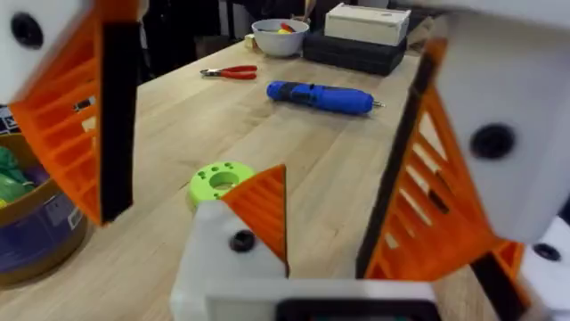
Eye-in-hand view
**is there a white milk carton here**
No.

**Does this frame include the disc?**
Yes.

**Find a pale wooden workbench. Give the pixel, then the depth in inches. (Use 'skip' if it's out of view.)**
356,169, 18.8 in

**How much is the width of the blue electric screwdriver? Tell me briefly. (Use 'skip' if it's out of view.)**
Approximately 1.8 in.

**Does this frame include the white box?**
Yes.

